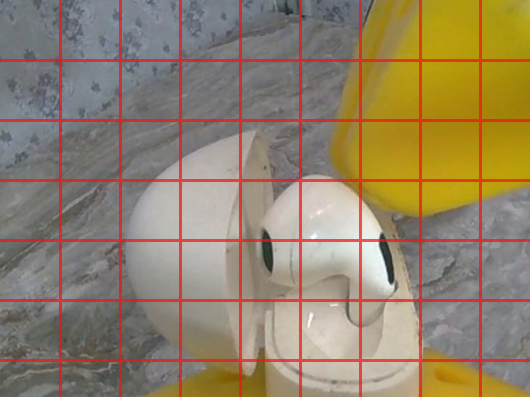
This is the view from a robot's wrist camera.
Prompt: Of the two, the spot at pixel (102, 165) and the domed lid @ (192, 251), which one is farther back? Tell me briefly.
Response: Farther: the spot at pixel (102, 165)

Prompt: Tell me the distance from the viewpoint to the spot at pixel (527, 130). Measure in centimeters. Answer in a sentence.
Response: The camera is 5.9 cm from the spot at pixel (527, 130).

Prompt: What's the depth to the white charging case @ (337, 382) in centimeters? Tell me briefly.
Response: Estimated at 6.1 cm.

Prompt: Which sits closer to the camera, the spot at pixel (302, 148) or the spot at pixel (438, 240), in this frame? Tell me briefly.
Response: The spot at pixel (438, 240), it seems.

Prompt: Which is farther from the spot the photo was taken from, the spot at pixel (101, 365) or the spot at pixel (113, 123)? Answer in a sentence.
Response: That's the spot at pixel (113, 123).

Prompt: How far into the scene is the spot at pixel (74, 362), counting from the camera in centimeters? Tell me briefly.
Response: Approximately 37.4 cm.

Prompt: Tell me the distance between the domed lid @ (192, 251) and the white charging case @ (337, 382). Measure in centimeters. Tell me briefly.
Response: Around 2.2 cm.

